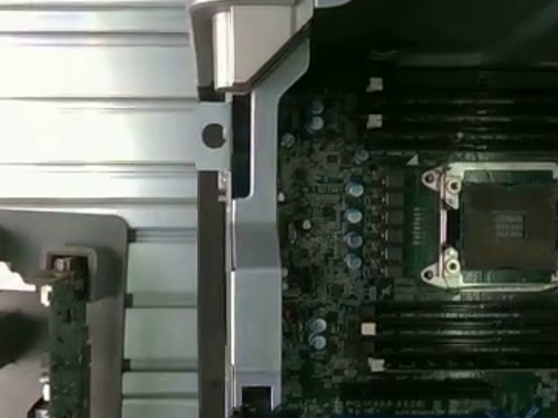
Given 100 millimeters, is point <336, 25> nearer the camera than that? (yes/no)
No.
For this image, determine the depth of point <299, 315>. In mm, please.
About 351 millimeters.
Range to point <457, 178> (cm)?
It's 36.2 centimeters away.
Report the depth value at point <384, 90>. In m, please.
Depth: 0.354 meters.
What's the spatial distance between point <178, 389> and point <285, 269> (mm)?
~105 millimeters
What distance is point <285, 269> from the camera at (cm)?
I'd say 33.6 centimeters.
